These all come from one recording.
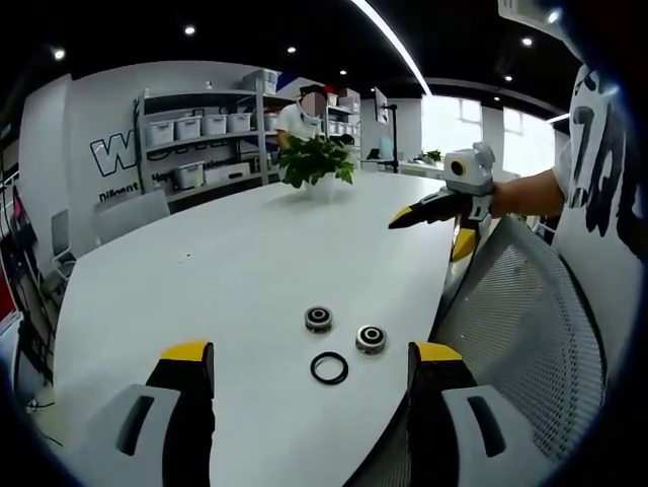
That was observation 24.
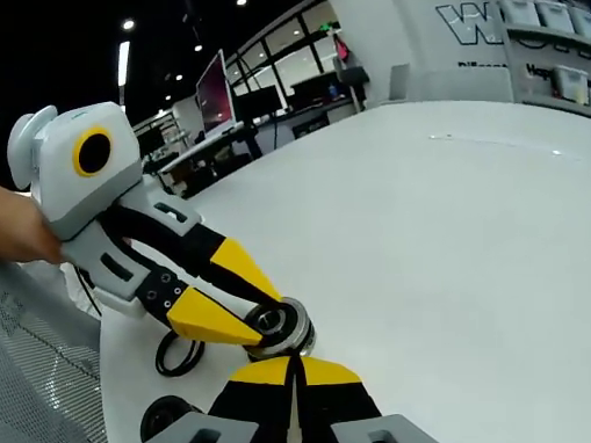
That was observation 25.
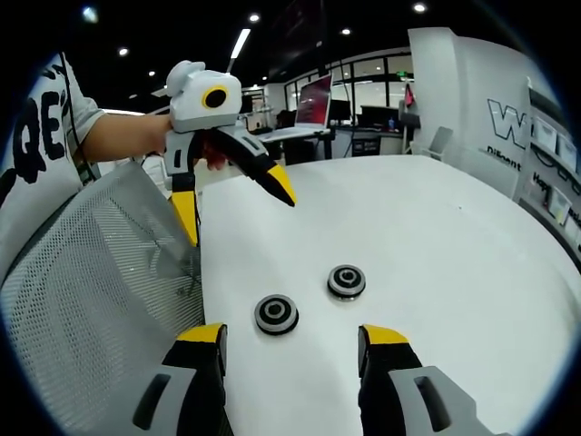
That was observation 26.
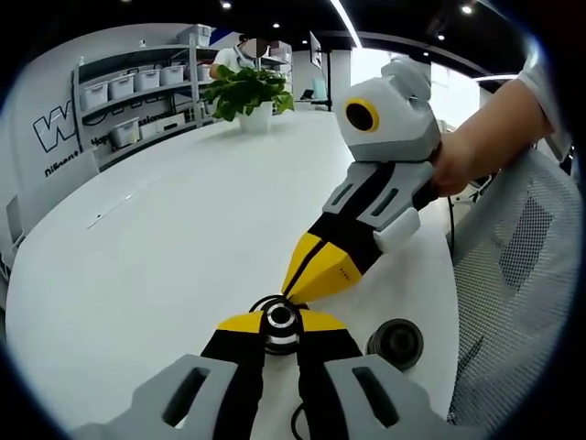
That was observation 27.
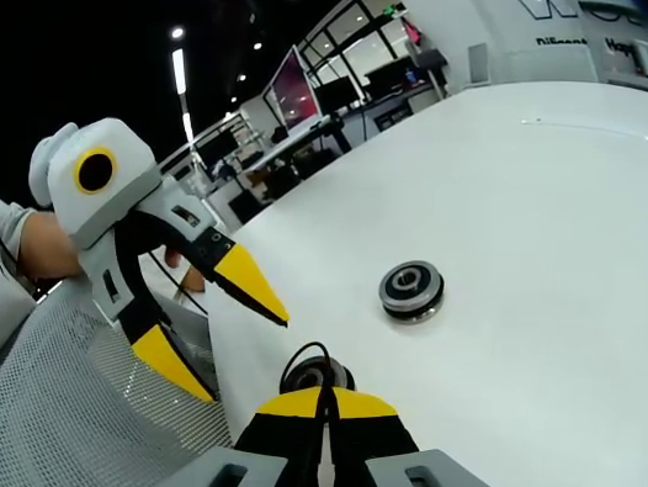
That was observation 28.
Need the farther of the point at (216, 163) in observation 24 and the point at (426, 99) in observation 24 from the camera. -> The point at (426, 99) in observation 24.
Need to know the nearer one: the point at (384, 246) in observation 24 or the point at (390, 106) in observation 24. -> The point at (384, 246) in observation 24.
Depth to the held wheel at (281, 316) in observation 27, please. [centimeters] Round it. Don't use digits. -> Twelve centimetres.
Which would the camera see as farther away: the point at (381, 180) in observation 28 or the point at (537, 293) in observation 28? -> The point at (381, 180) in observation 28.
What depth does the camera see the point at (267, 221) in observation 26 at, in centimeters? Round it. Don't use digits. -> Thirty-five centimetres.
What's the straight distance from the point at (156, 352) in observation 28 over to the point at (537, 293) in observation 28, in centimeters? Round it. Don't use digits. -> Twenty-one centimetres.
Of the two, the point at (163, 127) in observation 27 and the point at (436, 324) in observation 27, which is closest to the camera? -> The point at (436, 324) in observation 27.
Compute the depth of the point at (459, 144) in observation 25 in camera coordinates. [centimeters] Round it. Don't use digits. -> Thirty-two centimetres.
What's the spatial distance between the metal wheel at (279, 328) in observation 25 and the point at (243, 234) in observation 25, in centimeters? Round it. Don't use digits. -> Eighteen centimetres.
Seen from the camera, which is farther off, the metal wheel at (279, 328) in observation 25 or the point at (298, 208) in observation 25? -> The point at (298, 208) in observation 25.
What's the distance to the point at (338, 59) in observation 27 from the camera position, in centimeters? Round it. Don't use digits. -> Three hundred sixty-nine centimetres.
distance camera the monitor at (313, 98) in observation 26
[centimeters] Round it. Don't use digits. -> Sixty-eight centimetres.
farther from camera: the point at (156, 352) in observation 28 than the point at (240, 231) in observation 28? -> No.
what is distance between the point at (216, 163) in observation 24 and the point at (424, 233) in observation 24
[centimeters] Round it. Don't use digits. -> Two hundred eighty-one centimetres.
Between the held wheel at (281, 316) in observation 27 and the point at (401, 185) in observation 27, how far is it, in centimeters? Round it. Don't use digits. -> Twelve centimetres.
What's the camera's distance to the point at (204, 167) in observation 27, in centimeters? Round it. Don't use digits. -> Forty-one centimetres.
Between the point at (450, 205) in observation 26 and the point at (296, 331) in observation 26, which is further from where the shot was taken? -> The point at (450, 205) in observation 26.
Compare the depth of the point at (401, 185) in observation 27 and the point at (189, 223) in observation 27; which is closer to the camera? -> The point at (401, 185) in observation 27.
